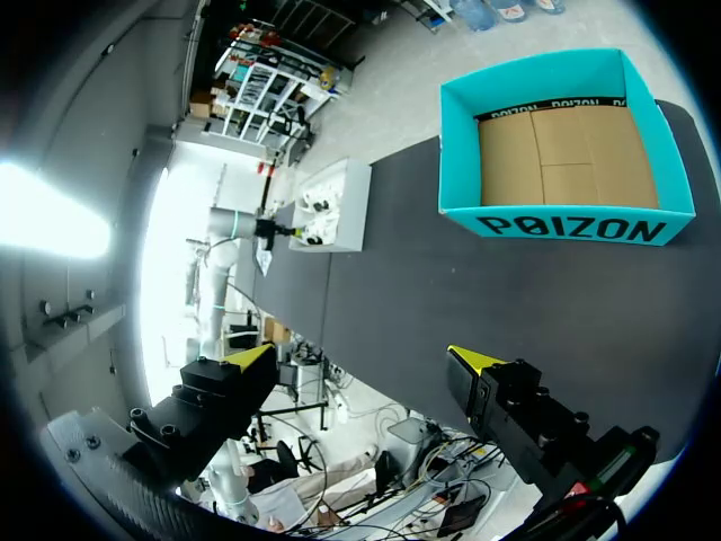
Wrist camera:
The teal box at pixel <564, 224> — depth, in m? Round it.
Looks like 0.25 meters.
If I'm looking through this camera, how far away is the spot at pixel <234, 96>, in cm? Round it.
305 centimeters, roughly.
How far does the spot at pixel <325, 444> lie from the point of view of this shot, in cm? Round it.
214 centimeters.
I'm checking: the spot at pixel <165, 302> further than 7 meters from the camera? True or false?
False
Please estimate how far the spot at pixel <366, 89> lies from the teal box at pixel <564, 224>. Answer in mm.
Roughly 3061 millimeters in a straight line.
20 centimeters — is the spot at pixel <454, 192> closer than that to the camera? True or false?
False
